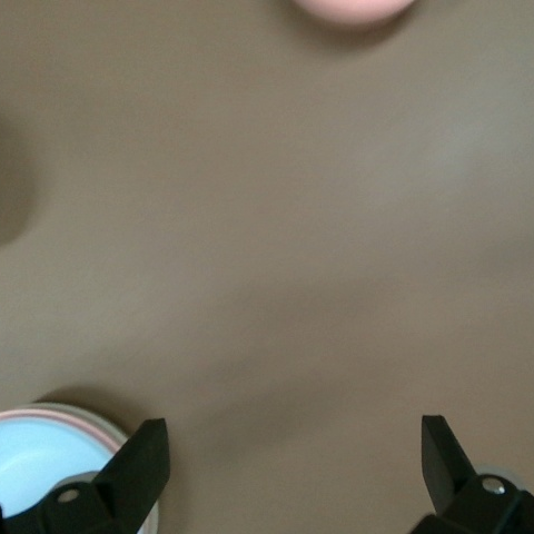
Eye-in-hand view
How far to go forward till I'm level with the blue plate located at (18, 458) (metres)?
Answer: About 0.200 metres
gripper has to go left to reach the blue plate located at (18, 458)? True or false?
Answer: True
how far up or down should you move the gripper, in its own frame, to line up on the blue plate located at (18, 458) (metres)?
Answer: Down 0.132 metres
